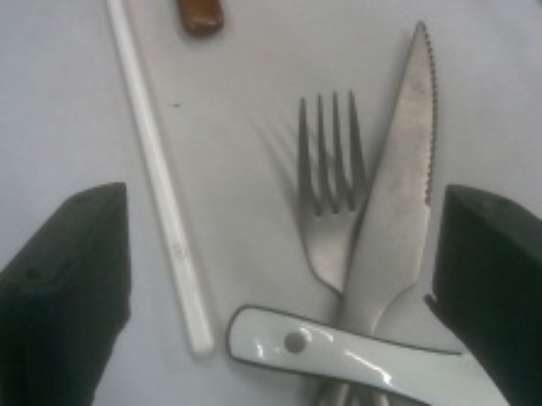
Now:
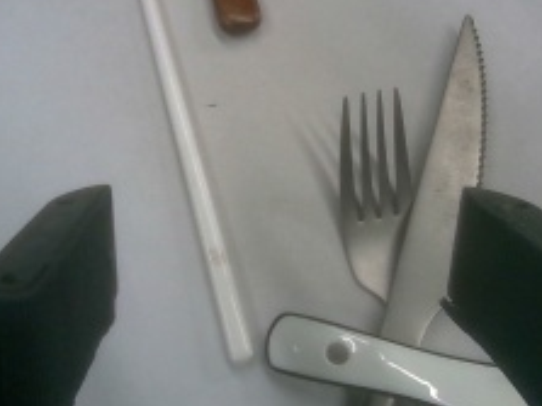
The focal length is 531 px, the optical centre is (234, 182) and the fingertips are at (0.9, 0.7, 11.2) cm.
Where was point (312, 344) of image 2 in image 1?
[271, 334]
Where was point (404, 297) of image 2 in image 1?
[359, 289]
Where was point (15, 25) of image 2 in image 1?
out of view
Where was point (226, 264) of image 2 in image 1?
[189, 259]
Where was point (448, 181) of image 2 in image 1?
[401, 178]
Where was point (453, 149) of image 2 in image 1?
[405, 148]
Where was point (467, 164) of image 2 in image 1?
[419, 162]
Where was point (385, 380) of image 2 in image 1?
[340, 368]
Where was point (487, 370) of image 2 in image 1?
[440, 357]
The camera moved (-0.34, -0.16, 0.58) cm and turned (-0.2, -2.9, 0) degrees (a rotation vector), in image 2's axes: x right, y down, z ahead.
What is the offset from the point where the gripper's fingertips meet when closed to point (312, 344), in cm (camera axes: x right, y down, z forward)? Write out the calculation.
Match in image 1: (271, 334)
Lens distortion: small
With the camera's turn undone = (271, 334) rotated by (0.2, 2.9, 0) degrees = (298, 333)
Disparity in x = 298 − 312 = -14 px
Pixels from centre = 298 − 234 = 64 px
Depth = (focal length × move right − pixels from centre × move ahead) ÷ disparity = (531 × (-0.34) − 64 × 0.58) ÷ (-14) = (-180.54 − 37.12) ÷ (-14) = -217.66 ÷ (-14) = 15.5 cm
Right of the camera = (x − centre x) × depth ÷ focal length = (312 − 234) × 15.5 ÷ 531 = 2.3 cm
Down from the camera = (y − centre y) × depth ÷ focal length = (344 − 182) × 15.5 ÷ 531 = 4.7 cm
From the fingertips = (right, down, depth) − fingertips = (2.3, 4.7, 15.5) − (0.9, 0.7, 11.2) = (1.4, 4.0, 4.3) cm
Is that point where the fingertips would close? no
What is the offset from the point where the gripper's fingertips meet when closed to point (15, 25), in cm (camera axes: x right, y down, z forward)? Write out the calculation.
Match in image 1: out of view, so can't triangulate
Estimated depth ≈ 19.4 cm
Right of the camera = (x − centre x) × depth ÷ focal length = (15 − 234) × 19.4 ÷ 531 = -8.0 cm
Down from the camera = (y − centre y) × depth ÷ focal length = (25 − 182) × 19.4 ÷ 531 = -5.7 cm
From the fingertips = (right, down, depth) − fingertips = (-8.0, -5.7, 19.4) − (0.9, 0.7, 11.2) = (-8.9, -6.4, 8.2) cm
Is that point where the fingertips would close? no
